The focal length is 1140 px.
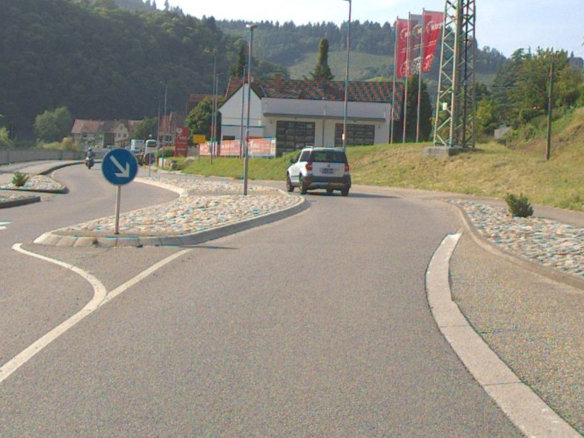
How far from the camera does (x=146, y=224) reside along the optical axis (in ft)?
67.9

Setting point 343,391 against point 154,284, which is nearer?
point 343,391

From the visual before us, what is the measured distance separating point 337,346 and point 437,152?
4087 cm

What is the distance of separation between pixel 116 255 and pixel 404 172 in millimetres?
33869

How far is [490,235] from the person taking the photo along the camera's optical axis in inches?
759

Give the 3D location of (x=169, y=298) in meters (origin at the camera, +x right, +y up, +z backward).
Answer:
(-1.25, -0.78, -11.83)

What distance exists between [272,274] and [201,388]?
22.4 feet

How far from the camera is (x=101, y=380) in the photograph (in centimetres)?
777

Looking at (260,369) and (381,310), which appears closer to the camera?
(260,369)

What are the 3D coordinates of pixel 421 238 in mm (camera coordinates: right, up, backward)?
(2289, -337, -20155)

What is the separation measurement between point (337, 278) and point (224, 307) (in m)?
2.69

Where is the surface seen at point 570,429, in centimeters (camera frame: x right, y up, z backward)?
(153, -110, -629)

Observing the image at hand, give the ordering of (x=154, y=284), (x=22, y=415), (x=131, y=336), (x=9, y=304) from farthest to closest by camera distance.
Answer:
1. (x=154, y=284)
2. (x=9, y=304)
3. (x=131, y=336)
4. (x=22, y=415)

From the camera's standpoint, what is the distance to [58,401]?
7.07 meters

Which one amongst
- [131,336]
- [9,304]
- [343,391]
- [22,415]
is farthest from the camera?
[9,304]

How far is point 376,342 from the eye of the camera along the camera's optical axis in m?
9.17

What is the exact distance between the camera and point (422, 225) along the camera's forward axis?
2363 cm

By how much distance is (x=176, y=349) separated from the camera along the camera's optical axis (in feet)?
29.4

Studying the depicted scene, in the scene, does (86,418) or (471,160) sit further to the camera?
(471,160)

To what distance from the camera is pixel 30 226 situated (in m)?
22.8

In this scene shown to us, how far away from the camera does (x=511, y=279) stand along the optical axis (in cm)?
1367

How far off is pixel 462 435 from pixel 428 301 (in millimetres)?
5476

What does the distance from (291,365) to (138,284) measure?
5.08m
